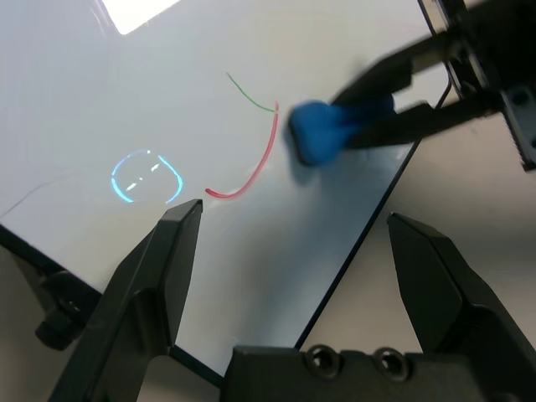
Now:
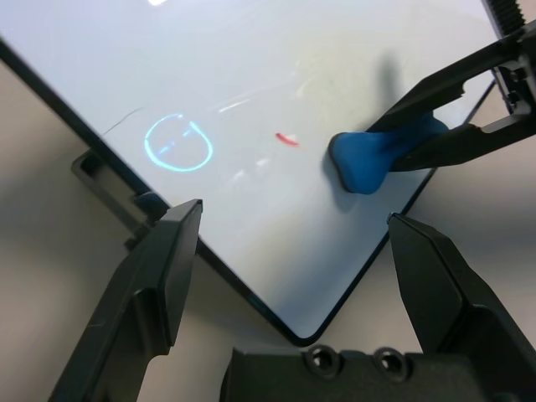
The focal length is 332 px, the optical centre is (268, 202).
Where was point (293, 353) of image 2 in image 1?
on the gripper
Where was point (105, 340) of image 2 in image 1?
on the gripper
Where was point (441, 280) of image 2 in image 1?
on the gripper
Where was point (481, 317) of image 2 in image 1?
on the gripper
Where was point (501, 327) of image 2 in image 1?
on the gripper
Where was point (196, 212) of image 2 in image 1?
on the gripper
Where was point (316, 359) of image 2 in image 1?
on the gripper
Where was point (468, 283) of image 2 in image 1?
on the gripper
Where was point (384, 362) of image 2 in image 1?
on the gripper
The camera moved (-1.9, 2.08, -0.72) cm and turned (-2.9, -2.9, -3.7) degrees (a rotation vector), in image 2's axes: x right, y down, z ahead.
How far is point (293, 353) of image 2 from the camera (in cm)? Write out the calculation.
Same point in image 1: it moves with the camera, so can't triangulate
Depth ≈ 6.1 cm
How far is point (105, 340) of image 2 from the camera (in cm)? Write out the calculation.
Same point in image 1: it moves with the camera, so can't triangulate
Depth ≈ 6.3 cm
